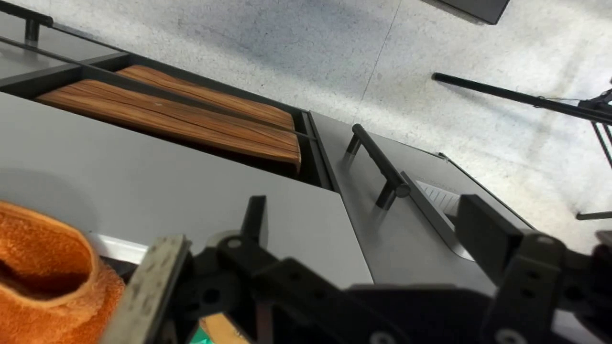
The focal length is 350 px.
Estimate how far from the lens the point at (267, 70) is. Use m. approx. 0.724 m
Distance of the point at (122, 211) from camera < 0.4 m? yes
is the camera less than 2 m away from the point at (527, 215) yes
Depth of the point at (166, 101) from the viewer in m? approx. 0.481 m
Compare the depth of the point at (309, 283) and the point at (416, 105). Which is farther? the point at (416, 105)
How far does the camera sit from the point at (538, 305) in m? approx. 0.076 m
If you measured straight from the point at (538, 305) to the point at (166, 101) with a ruler, what would you get in m? approx. 0.489 m
